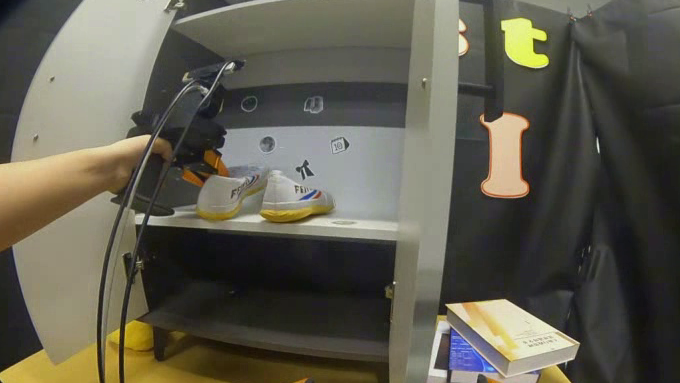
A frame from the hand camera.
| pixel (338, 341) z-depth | 16.8 inches |
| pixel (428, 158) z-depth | 6.6 inches |
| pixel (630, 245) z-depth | 23.4 inches |
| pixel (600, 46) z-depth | 27.5 inches |
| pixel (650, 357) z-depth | 15.9 inches |
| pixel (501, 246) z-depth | 32.8 inches |
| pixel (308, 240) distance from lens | 26.9 inches |
